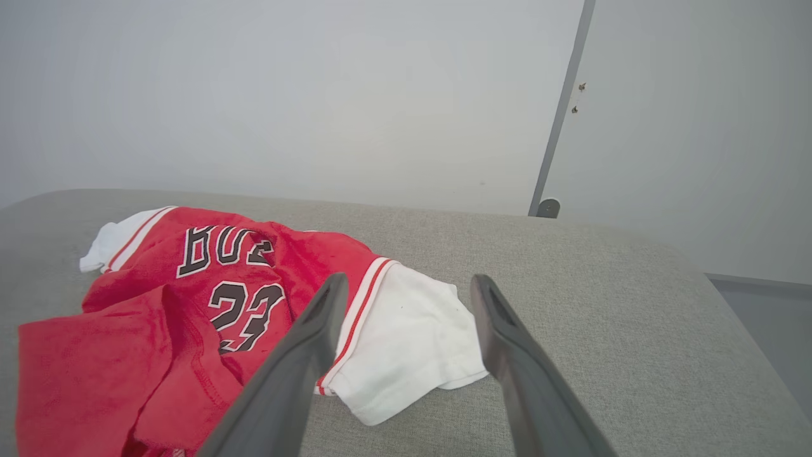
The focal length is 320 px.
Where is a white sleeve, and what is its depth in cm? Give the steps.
Location: (415, 356)
Opposite edges: (386, 420), (455, 287)
Size in the image = sqrt((455 - 386)**2 + (420 - 287)**2) = 150 px
Actual size ~ 11.3 cm
Distance from the camera = focal length * actual size / size in the image = 320 * 11.3 / 150 = 24.1 cm
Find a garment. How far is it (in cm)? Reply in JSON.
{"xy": [139, 367], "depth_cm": 21.6}
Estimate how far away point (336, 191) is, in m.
0.667
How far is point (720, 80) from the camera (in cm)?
51.2
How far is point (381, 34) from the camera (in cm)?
47.7
